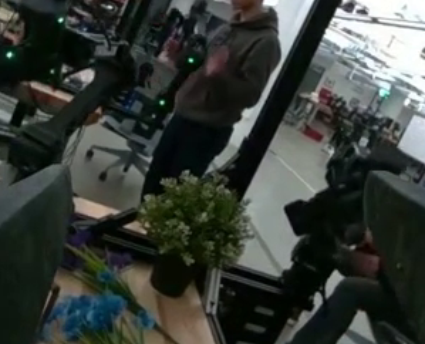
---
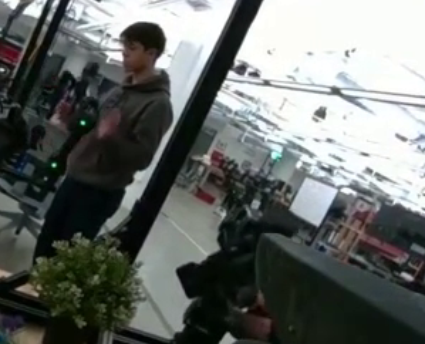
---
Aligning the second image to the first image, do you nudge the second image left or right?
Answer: Right.
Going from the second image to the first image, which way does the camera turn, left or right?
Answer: Left.
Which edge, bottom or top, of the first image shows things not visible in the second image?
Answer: Bottom.
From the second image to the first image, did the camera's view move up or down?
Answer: Down.
